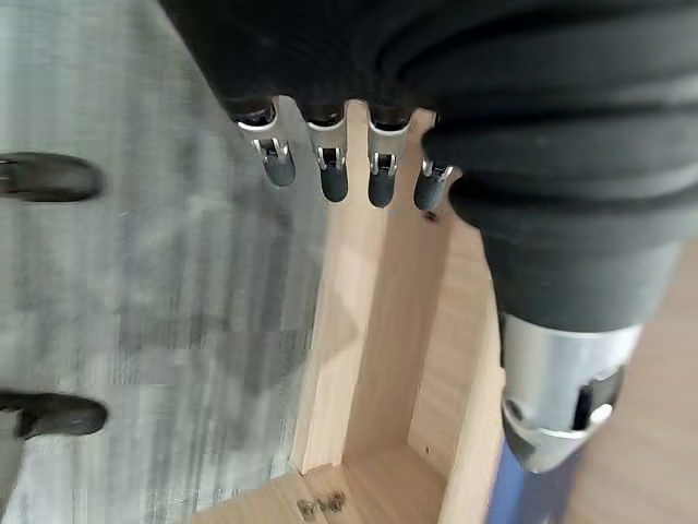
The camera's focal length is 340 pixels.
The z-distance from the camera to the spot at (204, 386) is 67cm.
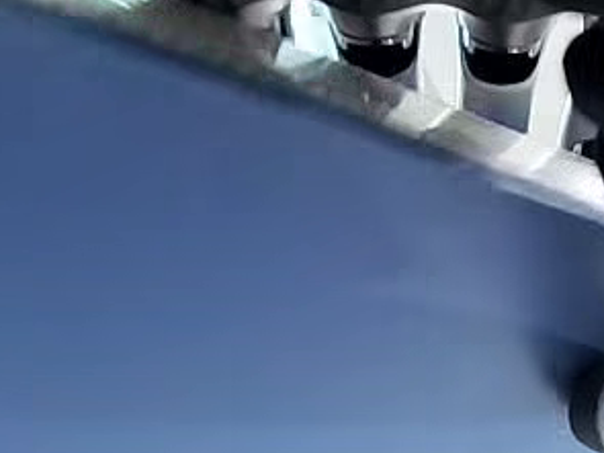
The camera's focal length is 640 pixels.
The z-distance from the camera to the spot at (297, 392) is 11cm.
